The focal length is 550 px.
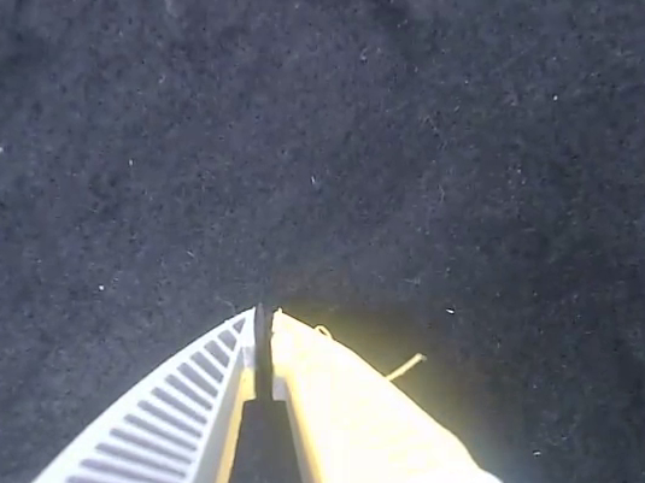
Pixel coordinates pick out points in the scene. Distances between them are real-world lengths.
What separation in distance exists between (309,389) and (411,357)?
0.046m

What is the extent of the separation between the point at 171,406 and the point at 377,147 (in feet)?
0.250

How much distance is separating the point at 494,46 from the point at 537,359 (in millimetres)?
80

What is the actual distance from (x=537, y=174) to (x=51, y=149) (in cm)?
11.7

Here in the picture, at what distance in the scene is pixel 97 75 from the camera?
126 millimetres

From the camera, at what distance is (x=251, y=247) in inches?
5.21

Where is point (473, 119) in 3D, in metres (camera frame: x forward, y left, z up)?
(0.136, -0.037, 0.030)

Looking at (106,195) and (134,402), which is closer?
(134,402)

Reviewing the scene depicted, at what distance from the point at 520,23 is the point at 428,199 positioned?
0.048 metres

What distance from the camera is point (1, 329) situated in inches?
5.06

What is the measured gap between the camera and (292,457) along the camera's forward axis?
0.450ft

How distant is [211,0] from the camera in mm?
127

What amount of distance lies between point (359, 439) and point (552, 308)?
0.254 ft

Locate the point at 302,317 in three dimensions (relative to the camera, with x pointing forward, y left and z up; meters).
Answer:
(0.135, 0.005, -0.019)

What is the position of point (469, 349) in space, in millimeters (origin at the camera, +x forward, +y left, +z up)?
(141, -38, -28)

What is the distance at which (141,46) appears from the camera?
12.7 cm

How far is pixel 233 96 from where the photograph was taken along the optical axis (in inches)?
5.10

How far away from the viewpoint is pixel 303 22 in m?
0.130

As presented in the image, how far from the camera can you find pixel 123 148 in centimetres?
12.8

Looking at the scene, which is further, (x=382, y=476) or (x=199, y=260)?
(x=199, y=260)
